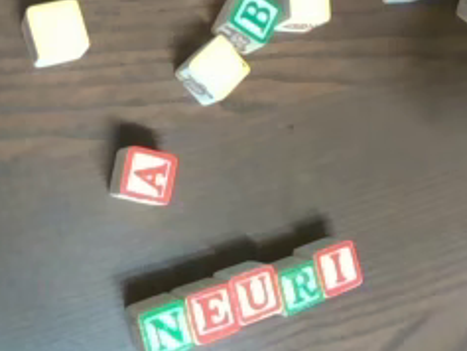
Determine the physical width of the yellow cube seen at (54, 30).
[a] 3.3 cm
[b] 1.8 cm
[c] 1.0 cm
[a] 3.3 cm
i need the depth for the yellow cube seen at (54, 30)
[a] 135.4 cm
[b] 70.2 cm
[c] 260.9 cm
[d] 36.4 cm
[d] 36.4 cm
